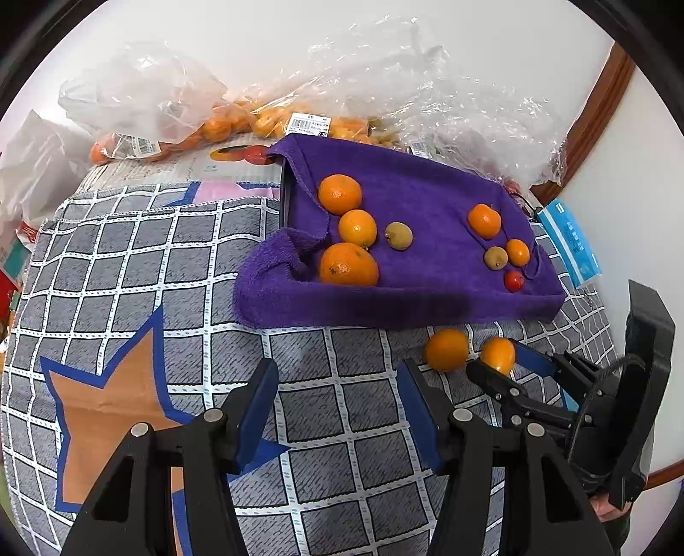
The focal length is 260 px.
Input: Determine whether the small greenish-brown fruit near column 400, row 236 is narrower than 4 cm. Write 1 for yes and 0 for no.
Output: 1
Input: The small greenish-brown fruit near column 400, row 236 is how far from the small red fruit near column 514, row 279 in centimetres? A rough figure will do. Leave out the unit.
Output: 14
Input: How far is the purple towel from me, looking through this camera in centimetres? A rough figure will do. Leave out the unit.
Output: 23
